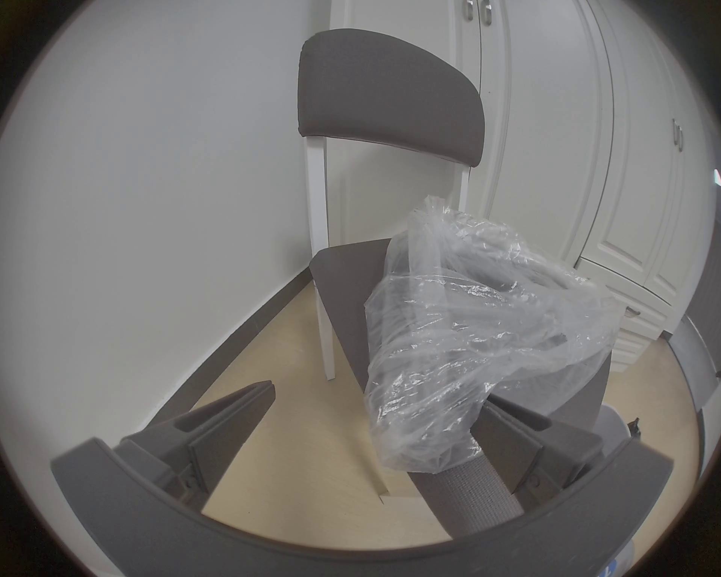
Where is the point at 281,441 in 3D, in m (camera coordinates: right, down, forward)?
(-0.204, 0.393, 0.397)

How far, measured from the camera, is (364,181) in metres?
0.504

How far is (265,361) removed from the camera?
1.963 ft

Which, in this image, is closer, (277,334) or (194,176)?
(194,176)

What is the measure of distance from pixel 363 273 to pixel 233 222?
49.7 centimetres

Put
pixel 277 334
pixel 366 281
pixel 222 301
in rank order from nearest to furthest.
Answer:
pixel 366 281
pixel 222 301
pixel 277 334

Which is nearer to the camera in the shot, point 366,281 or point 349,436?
point 366,281

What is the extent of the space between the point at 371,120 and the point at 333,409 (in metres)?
0.637

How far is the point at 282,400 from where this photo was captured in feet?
1.618

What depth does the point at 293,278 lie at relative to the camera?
2.821 feet

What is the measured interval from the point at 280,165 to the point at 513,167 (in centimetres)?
73.0

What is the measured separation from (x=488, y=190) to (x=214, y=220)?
725 mm

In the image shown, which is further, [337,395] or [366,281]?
[337,395]

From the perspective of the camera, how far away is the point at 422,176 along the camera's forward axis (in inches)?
17.56

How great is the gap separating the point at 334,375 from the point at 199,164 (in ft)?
2.303

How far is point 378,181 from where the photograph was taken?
0.491 meters

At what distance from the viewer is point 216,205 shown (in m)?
0.430

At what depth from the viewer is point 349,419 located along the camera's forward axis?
0.462 meters

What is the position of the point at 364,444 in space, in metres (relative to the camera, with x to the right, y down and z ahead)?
(0.009, 0.393, 0.407)

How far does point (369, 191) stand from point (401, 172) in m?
0.106

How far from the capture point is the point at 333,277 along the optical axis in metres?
0.234

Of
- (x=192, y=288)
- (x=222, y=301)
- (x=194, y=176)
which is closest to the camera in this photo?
(x=194, y=176)

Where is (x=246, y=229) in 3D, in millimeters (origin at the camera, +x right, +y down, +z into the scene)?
(-365, -190, 555)
